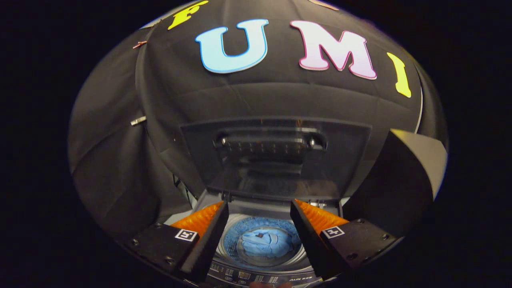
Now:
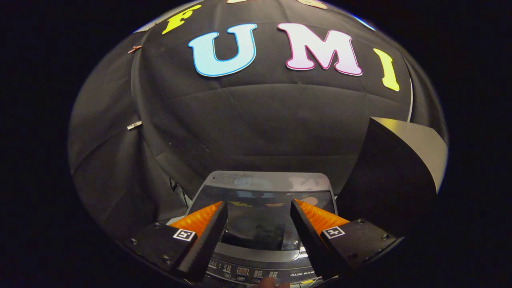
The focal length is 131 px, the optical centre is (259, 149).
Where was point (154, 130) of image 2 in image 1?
[159, 126]
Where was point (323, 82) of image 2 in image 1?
[336, 84]
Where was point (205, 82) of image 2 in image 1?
[213, 78]
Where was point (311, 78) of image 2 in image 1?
[324, 78]
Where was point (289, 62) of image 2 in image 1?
[302, 61]
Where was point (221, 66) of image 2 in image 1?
[229, 62]
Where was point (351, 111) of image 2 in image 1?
[363, 115]
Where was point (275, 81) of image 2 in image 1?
[287, 80]
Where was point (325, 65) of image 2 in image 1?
[340, 67]
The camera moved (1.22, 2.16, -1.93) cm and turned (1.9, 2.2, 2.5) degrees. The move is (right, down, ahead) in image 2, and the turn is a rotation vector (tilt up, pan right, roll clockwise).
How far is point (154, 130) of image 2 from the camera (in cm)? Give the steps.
Match in image 1: (159, 126)
Lens distortion: too large to triangulate
Estimated depth: about 62.2 cm
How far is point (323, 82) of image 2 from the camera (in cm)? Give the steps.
Match in image 1: (336, 84)
Lens distortion: too large to triangulate
Estimated depth: about 41.8 cm
